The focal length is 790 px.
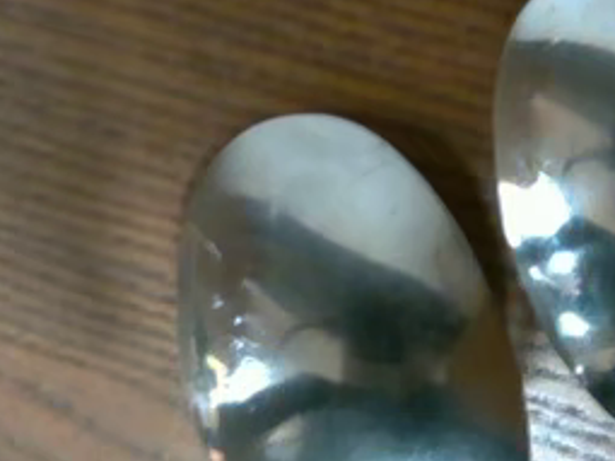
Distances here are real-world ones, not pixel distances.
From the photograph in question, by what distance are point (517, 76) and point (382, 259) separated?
0.03 metres

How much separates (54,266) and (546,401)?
73 mm

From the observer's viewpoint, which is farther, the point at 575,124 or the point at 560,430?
the point at 560,430

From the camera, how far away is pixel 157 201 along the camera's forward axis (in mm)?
107

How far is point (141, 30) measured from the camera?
10.0cm

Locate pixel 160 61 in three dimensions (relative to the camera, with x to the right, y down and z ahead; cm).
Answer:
(-1.9, -2.2, 10.1)

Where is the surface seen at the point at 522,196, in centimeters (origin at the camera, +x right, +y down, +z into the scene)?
(2.6, -0.4, 9.4)

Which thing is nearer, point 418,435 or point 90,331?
point 418,435

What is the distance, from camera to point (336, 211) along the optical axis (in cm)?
9.2

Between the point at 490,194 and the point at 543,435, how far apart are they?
0.124 feet

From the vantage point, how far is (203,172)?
105mm

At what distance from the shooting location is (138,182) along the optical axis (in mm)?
106

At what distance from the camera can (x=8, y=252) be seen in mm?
111

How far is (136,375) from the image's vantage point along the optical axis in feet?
0.38

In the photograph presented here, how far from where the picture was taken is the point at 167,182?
10.6 centimetres

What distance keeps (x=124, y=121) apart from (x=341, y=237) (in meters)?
0.03

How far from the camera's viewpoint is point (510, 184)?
0.10 metres

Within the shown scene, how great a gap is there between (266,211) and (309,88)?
0.060 ft

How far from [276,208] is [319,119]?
1.4 cm

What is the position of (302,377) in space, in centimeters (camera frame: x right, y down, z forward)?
(-0.1, 1.7, 9.1)

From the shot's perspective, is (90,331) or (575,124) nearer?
(575,124)
